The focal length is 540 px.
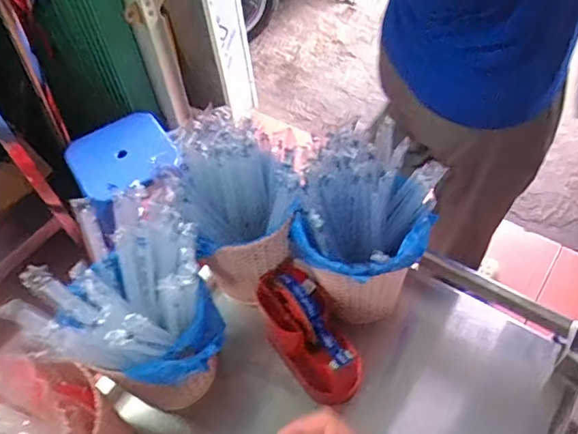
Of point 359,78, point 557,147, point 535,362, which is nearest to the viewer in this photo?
point 535,362

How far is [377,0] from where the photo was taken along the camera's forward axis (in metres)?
2.38

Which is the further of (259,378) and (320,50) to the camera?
(320,50)

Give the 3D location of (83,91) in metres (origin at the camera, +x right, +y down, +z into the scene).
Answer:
(-0.583, -0.355, 1.549)

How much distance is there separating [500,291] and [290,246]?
0.866ft

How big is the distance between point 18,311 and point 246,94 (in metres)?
1.54

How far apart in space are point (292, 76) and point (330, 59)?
0.20 meters

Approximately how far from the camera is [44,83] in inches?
58.57

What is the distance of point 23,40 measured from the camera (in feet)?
4.40

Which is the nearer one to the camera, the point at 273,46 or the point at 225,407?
the point at 225,407

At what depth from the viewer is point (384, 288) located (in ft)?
2.39

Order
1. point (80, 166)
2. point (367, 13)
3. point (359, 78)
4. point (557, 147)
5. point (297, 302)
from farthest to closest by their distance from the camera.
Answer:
1. point (367, 13)
2. point (359, 78)
3. point (557, 147)
4. point (80, 166)
5. point (297, 302)

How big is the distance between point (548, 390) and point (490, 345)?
3.27 inches

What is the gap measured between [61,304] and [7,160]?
1.16 meters

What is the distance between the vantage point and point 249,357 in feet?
2.25

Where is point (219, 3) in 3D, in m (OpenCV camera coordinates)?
(-0.201, -0.619, 1.574)

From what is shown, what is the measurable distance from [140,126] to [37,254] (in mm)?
463

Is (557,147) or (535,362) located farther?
(557,147)

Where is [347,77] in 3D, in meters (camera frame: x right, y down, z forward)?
(0.243, -0.574, 2.212)

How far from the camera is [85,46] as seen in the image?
4.698 ft

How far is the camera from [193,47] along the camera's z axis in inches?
67.77

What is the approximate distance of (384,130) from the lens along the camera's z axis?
0.57 m

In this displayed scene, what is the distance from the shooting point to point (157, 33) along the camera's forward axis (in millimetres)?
1353
